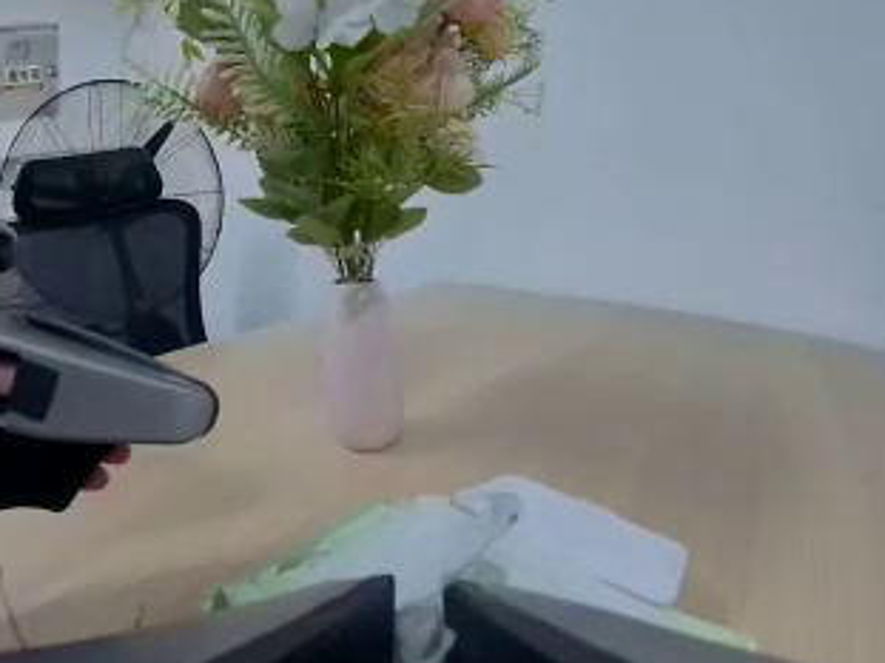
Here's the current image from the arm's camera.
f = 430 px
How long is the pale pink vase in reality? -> It comes to about 12.1 centimetres.
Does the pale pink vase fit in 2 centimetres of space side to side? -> no
